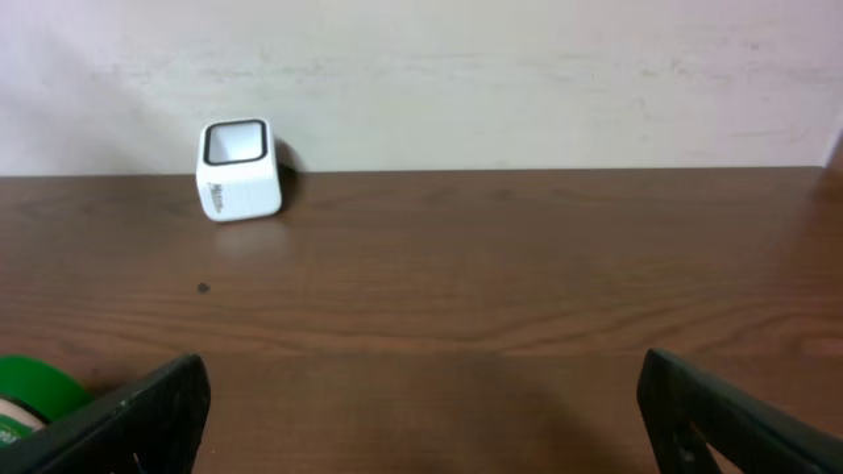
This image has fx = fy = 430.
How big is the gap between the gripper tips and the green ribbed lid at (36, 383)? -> 25.2 cm
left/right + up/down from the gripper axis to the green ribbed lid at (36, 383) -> left 20.8 cm and down 9.8 cm
